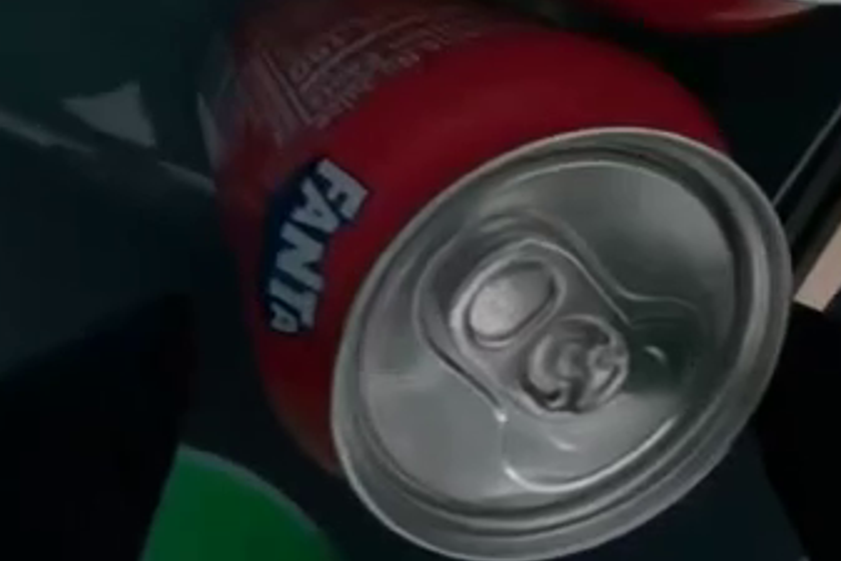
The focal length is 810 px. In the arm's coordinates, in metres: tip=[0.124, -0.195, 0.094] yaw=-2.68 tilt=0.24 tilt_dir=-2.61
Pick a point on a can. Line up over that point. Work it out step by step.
Can: at (512, 243)
Where the gripper would land: (447, 323)
Error right in the image ≈ -0.001 m
Error up in the image ≈ 0.021 m
Image right, in the arm's axes = (cos(yaw), sin(yaw)) = (cos(-2.68), sin(-2.68)) = (-0.895, -0.445)
Image up, in the arm's axes = (-sin(yaw), cos(yaw)) = (0.445, -0.895)
Move = error right × image right + error up × image up = -0.001 × (-0.895, -0.445) + 0.021 × (0.445, -0.895) = (0.010, -0.018) m
Goal = tip + move = (0.124, -0.195) + (0.010, -0.018) = (0.134, -0.213) m
Distance to move = √(0.010² + (-0.018)²) = 0.021 m
Lined up before moving (within 0.02 m)? 0.021 ≥ 0.02, so no
